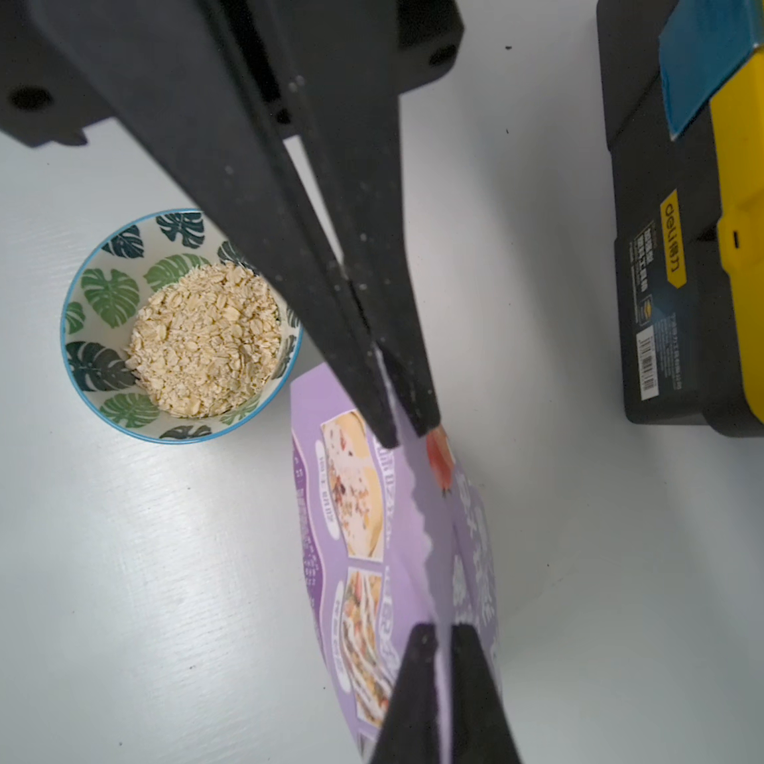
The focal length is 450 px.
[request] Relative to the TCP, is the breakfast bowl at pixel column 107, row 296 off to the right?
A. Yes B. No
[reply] B
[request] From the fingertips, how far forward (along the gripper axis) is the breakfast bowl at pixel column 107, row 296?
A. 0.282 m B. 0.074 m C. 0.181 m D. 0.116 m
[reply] C
